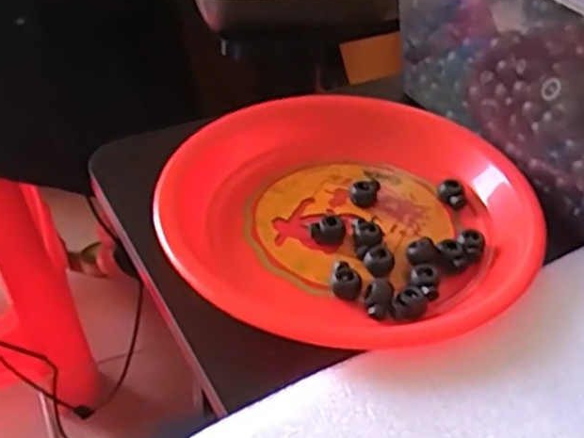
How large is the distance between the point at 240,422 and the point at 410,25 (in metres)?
0.357

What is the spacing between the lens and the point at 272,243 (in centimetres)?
44.2

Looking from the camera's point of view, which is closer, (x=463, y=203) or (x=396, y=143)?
(x=463, y=203)

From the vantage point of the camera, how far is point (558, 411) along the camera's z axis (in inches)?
13.57

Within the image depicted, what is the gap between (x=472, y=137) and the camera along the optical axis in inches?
20.32

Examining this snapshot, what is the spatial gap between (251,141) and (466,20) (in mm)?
184

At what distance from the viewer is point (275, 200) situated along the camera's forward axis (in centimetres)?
47.5

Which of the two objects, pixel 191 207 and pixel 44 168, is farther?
pixel 44 168

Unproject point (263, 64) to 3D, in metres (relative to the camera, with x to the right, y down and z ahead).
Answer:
(-0.027, -0.149, 0.706)

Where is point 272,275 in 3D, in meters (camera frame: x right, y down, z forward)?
(-0.011, 0.032, 0.415)

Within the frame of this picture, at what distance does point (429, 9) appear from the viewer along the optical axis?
56.3cm

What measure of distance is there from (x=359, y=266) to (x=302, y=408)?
0.350 ft

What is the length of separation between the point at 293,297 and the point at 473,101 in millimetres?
210

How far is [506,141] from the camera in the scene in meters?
0.484

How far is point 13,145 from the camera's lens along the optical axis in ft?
3.908

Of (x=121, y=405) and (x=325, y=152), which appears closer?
(x=325, y=152)

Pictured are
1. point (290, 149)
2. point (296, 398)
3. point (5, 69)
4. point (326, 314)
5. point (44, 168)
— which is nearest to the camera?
point (296, 398)

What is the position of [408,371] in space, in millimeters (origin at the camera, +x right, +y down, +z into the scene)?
(58, 76, 357)

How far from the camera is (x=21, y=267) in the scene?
1.055m

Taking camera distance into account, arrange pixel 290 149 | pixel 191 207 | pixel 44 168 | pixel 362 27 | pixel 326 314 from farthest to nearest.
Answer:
pixel 44 168 → pixel 362 27 → pixel 290 149 → pixel 191 207 → pixel 326 314

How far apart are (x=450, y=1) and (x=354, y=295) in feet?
0.910

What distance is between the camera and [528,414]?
341mm

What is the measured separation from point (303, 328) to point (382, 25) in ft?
1.345
